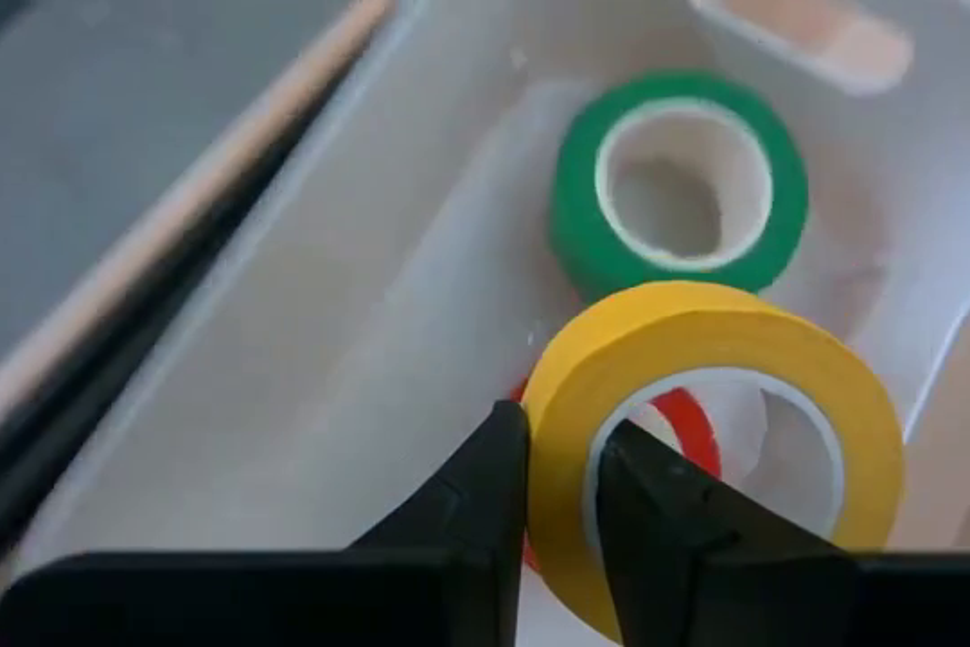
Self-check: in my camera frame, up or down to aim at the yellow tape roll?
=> up
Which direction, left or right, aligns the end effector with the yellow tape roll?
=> right
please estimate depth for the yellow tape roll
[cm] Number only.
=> 9.0
